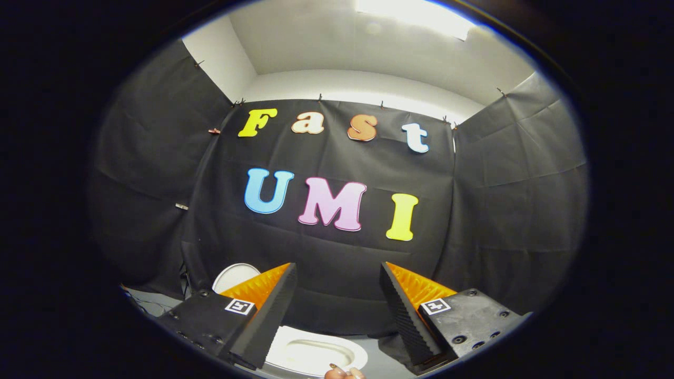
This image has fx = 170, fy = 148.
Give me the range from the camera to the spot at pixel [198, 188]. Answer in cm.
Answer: Roughly 92.9 cm
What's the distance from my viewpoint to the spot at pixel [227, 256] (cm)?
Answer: Roughly 92.0 cm
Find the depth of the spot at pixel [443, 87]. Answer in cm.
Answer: Roughly 171.2 cm
